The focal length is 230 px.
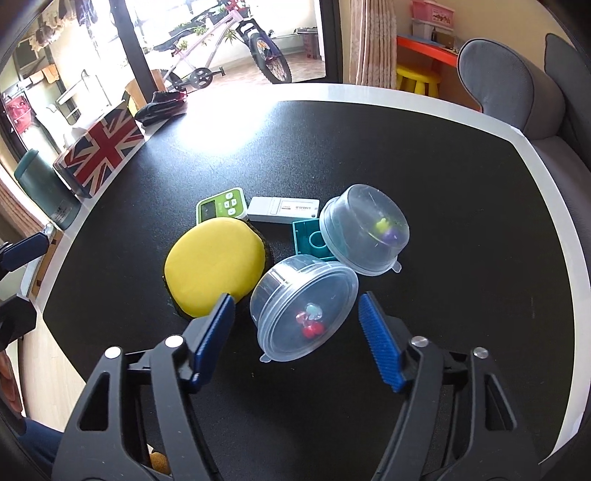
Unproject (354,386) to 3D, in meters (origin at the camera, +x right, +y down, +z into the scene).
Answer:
(0.034, 0.086, 0.111)

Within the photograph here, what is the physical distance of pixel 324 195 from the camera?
0.19 metres

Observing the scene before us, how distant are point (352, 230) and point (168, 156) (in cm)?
28.3

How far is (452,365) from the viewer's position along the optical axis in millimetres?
61

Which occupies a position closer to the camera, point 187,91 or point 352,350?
point 352,350

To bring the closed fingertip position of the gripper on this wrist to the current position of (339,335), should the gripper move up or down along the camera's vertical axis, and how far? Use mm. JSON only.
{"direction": "down", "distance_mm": 22}

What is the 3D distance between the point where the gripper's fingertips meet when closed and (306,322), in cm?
2.0

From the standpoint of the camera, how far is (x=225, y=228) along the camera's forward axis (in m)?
0.15

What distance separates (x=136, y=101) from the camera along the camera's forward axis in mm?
982

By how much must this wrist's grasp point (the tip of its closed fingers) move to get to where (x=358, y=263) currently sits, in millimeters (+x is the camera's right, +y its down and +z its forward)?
(36, -23, 1)

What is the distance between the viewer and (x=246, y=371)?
0.12 meters

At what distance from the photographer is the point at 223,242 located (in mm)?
141

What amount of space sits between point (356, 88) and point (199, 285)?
386mm

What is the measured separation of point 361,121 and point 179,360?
29.9cm

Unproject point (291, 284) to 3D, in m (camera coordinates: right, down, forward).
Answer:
(-0.002, 0.018, 0.092)

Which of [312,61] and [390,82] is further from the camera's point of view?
[312,61]

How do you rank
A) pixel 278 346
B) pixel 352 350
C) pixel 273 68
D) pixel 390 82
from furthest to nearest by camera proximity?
pixel 273 68 → pixel 390 82 → pixel 352 350 → pixel 278 346

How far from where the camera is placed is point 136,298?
0.520 ft

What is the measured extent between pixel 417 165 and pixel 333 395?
216mm

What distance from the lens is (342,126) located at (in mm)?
250

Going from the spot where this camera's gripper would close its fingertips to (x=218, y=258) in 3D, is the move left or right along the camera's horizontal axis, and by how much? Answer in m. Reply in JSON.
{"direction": "left", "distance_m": 0.049}

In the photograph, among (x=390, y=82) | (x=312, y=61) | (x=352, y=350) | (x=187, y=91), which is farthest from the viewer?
(x=312, y=61)

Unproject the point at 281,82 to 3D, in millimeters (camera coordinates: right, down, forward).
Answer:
(-93, -1031, 1238)

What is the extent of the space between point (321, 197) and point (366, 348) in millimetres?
125

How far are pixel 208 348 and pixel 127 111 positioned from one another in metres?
0.44

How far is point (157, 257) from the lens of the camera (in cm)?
17.9

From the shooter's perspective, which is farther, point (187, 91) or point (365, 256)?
point (187, 91)
